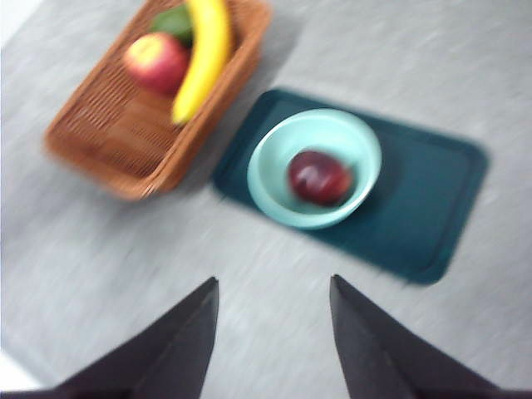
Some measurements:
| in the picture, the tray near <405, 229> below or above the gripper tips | above |
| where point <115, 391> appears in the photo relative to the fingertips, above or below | below |
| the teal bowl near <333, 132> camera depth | 39 cm |
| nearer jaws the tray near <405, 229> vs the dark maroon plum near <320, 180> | the dark maroon plum |
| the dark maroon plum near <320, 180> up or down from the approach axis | down |
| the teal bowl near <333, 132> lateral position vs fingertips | 6 cm right |
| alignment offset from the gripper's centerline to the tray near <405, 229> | 13 cm right / 9 cm down |
